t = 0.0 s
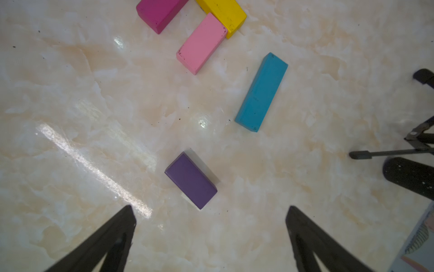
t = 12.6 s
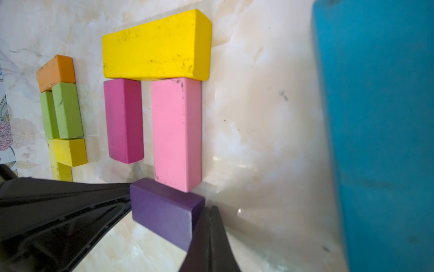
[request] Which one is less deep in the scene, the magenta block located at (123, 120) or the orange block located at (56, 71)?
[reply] magenta block
